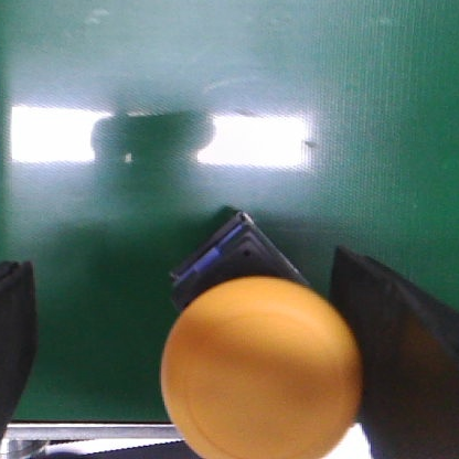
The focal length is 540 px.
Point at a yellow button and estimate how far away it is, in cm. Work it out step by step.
Location: (262, 365)
Edges: (161, 367), (361, 367)
Apparent span = 361 - 161 = 200 px
True span ≈ 3.9 cm
Distance from the camera = focal length × true span / apparent span = 540 × 3.9 / 200 = 10.5 cm
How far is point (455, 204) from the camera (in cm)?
17.9
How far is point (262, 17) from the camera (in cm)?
17.3
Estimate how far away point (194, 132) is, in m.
0.17
